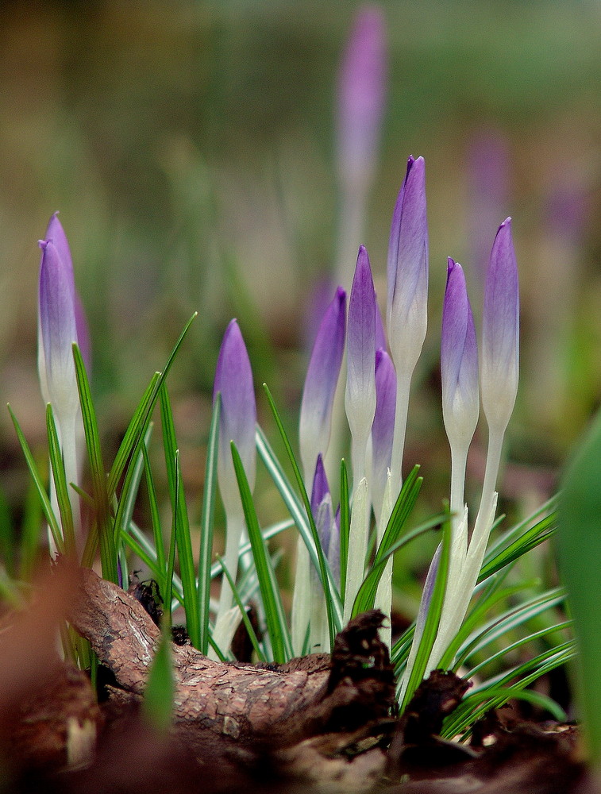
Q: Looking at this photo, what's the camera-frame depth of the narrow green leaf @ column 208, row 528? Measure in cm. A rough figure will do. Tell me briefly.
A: Around 27 centimetres.
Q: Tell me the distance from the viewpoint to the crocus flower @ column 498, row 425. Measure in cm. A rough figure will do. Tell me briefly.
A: Approximately 24 centimetres.
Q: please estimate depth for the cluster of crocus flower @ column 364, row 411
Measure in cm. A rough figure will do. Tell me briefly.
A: The depth is 25 centimetres.
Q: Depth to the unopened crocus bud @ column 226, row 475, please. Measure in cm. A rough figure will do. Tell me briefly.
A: About 27 centimetres from the camera.
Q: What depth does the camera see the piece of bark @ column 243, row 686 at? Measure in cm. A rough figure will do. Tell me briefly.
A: It's 23 centimetres away.
